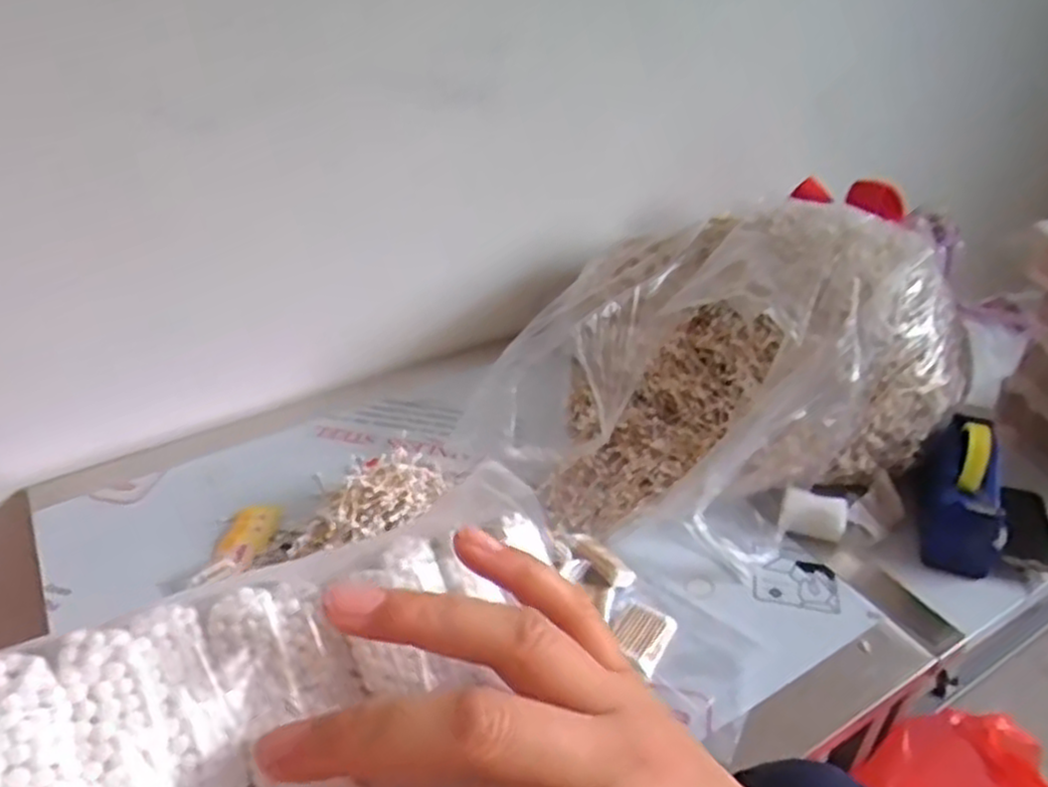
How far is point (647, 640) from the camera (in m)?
0.798
